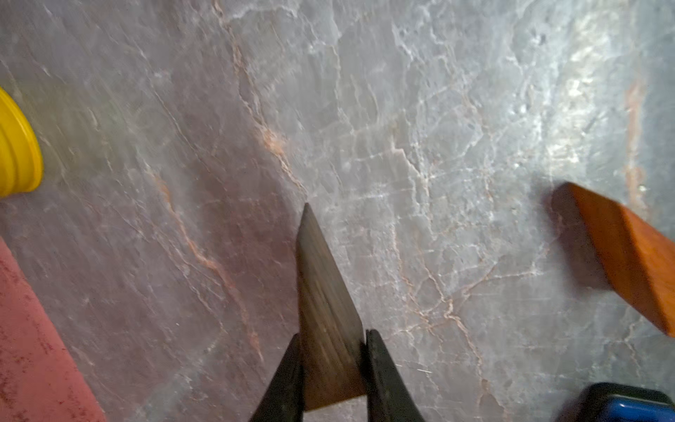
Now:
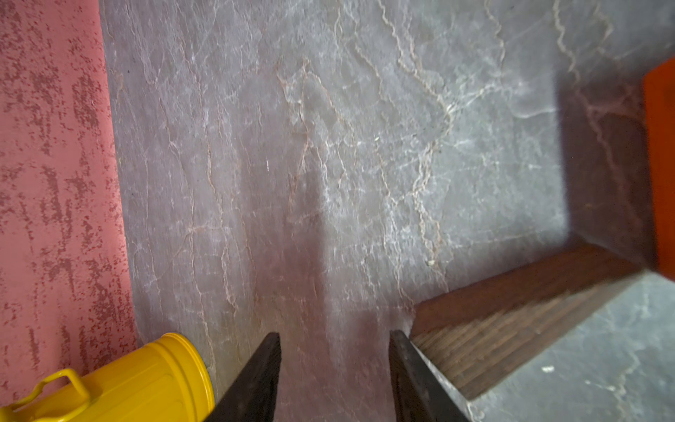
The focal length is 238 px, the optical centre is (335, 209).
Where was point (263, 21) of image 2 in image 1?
out of view
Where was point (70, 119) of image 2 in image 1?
out of view
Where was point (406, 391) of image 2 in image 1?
on the gripper
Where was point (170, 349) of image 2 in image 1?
out of view
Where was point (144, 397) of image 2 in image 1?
out of view
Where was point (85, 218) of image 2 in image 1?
out of view
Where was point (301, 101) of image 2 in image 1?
out of view
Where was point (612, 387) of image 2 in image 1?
out of view
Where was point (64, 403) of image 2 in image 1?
out of view
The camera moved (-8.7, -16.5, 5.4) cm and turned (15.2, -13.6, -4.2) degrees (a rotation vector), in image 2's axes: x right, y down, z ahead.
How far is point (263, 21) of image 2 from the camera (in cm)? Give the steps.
Same point in image 1: out of view, so can't triangulate
Depth: about 14.2 cm
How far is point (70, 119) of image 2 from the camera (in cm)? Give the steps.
Same point in image 1: out of view, so can't triangulate
Depth: about 24.0 cm
